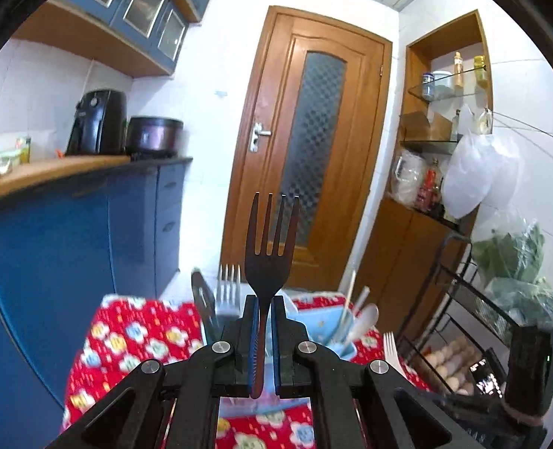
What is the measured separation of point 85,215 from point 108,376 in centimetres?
44.9

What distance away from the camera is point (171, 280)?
1359 mm

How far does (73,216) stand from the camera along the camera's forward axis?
0.412 meters

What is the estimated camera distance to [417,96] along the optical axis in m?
1.085

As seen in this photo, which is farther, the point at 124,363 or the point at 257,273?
the point at 124,363

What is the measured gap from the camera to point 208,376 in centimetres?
5.9

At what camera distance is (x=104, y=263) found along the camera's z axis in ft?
1.918

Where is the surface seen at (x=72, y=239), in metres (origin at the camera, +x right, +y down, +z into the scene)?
(-0.520, 0.027, 0.416)

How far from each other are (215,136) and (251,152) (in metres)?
0.239

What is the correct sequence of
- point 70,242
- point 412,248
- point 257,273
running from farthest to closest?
point 412,248 → point 70,242 → point 257,273

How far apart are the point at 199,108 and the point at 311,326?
134.7cm

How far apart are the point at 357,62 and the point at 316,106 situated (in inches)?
18.06

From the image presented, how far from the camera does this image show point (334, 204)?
4.693 feet

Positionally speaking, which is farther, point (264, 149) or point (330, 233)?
point (330, 233)

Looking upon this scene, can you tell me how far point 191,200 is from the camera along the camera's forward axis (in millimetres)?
1374

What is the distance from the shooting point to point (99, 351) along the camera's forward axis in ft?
0.789

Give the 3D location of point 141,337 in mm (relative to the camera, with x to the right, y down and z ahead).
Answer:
(-226, 186, 303)

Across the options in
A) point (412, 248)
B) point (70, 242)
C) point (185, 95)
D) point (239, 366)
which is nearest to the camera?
point (239, 366)

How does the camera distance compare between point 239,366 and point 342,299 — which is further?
point 342,299

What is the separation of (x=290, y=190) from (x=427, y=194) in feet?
2.600

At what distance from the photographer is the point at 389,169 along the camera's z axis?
1.263 meters

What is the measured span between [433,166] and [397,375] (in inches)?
46.98

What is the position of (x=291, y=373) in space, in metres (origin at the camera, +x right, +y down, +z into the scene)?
(0.006, 0.051, 0.068)
